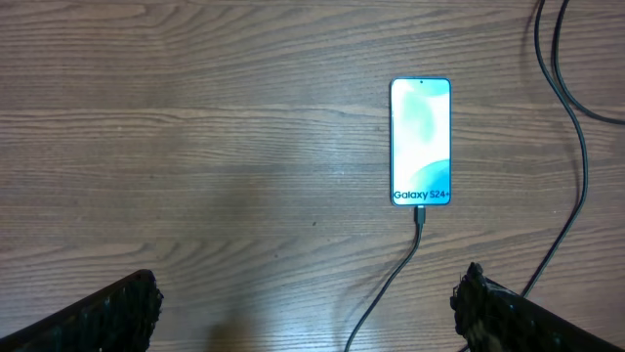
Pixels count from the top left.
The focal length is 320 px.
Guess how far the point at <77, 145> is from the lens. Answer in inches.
Roughly 14.7 in.

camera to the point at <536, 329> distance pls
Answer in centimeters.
Roughly 6.6 cm.

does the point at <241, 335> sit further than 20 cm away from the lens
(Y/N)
Y.

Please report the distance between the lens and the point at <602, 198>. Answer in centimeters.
Roughly 42.1 cm.

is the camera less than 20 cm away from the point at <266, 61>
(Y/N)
N.

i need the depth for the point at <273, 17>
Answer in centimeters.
Roughly 38.4 cm.

